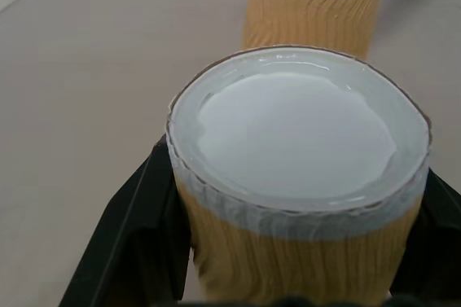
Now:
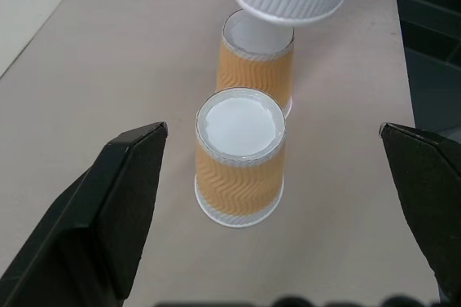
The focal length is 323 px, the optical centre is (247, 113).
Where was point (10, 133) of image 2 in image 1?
out of view
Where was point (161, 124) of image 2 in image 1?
on the gripper
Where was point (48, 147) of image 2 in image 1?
out of view
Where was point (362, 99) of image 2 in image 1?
out of view
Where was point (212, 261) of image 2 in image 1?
out of view
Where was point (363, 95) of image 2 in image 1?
out of view
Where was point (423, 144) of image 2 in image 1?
on the gripper
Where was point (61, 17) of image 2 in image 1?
out of view
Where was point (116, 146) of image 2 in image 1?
on the gripper
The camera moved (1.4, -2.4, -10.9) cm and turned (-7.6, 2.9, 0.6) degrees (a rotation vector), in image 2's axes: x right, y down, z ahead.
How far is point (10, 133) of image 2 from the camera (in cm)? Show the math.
In image 1: out of view, so can't triangulate
Estimated depth ≈ 27.3 cm
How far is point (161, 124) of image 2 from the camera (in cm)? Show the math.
In image 1: it moves with the camera, so can't triangulate
Estimated depth ≈ 9.8 cm
